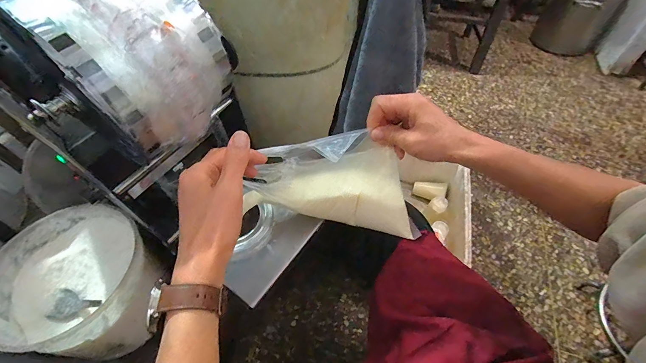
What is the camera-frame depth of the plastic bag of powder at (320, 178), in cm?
45.8
